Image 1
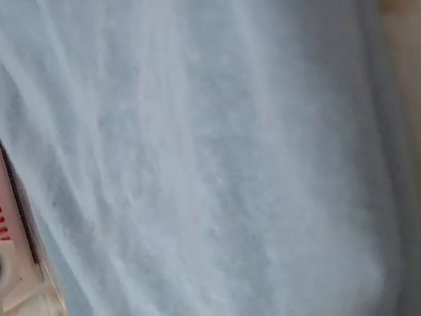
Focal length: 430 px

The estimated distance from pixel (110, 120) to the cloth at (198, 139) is 4.6 cm.
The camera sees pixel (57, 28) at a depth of 13.6 cm.
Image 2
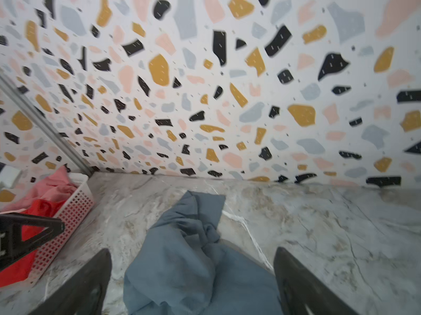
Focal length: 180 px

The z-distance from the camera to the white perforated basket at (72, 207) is 52.8 cm.
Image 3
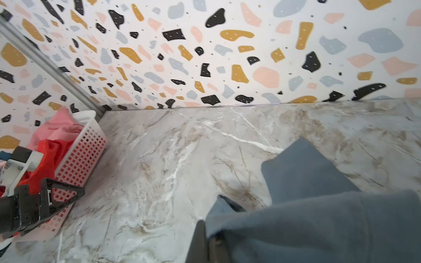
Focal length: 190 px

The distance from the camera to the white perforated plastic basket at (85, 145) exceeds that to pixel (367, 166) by 24.5 cm.
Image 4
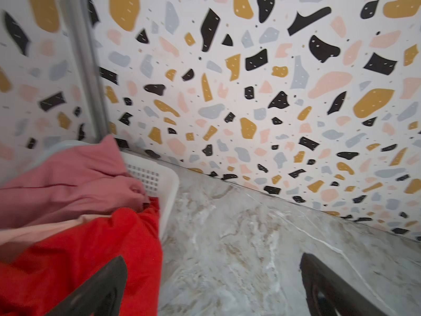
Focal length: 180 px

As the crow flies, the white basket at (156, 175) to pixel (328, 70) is 39.6 cm.
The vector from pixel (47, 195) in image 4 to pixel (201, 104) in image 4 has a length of 32.7 cm.
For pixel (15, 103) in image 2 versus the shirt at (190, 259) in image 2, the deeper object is pixel (15, 103) in image 2.
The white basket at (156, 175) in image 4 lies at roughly 39.2 cm from the camera.
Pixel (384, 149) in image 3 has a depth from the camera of 30.8 cm.
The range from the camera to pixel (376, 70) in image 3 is 33.6 cm.
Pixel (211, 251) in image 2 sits 40.5 cm from the camera.
